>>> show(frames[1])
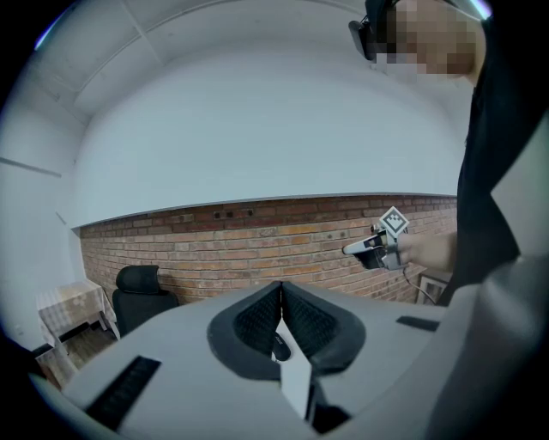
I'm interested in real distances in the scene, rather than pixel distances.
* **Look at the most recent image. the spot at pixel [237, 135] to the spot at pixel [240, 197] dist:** 13 in.
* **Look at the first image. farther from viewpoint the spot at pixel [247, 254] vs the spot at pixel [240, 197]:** The spot at pixel [247, 254].
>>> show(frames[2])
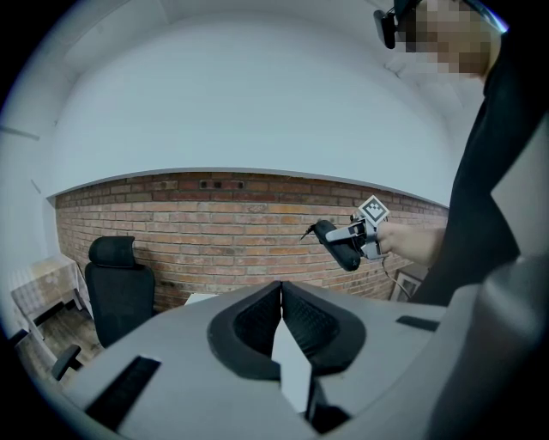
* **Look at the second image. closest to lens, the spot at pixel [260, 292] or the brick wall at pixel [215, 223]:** The spot at pixel [260, 292].
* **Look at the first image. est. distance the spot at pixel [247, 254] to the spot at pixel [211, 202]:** 14 in.
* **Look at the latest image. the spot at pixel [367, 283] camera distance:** 34 in.
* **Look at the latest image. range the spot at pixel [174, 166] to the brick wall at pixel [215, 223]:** 13 in.
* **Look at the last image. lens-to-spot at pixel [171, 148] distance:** 17 in.
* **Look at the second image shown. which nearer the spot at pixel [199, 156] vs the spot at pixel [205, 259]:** The spot at pixel [199, 156].
